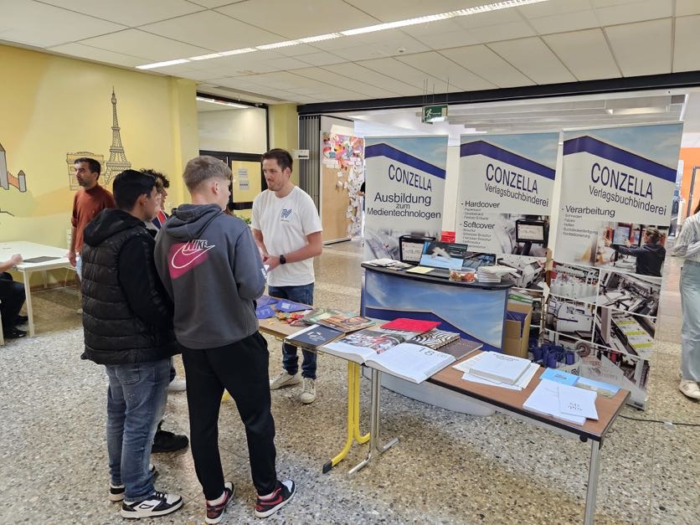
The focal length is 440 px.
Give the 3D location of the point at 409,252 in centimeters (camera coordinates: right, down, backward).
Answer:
(48, -8, -356)

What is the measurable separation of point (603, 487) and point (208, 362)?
6.52 feet

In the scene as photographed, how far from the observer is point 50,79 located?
5.49m

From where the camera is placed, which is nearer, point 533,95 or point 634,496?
point 634,496

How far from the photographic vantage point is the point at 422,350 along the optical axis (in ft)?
6.51

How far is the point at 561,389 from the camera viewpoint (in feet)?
5.51

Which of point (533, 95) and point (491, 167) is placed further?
point (533, 95)

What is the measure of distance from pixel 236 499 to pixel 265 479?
255mm

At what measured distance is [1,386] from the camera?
313cm

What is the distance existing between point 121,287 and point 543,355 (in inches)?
109

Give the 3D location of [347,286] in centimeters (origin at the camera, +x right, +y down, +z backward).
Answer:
(-3, 34, -617)

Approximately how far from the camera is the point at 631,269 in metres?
2.85

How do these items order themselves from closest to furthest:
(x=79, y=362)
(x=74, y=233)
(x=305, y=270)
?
(x=305, y=270) → (x=79, y=362) → (x=74, y=233)

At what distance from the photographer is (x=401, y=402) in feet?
9.77

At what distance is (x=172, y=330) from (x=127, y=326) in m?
0.18

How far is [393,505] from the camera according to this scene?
2.01 m

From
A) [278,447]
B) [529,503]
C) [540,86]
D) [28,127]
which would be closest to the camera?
[529,503]

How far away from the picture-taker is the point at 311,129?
29.9 feet

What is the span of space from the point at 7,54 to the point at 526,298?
6142 millimetres

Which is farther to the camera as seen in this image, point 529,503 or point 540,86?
point 540,86

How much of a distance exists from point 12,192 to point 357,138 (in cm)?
705

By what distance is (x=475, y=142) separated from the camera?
334 centimetres

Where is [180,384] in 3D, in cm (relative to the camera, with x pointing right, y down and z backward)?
(-119, 86, -310)
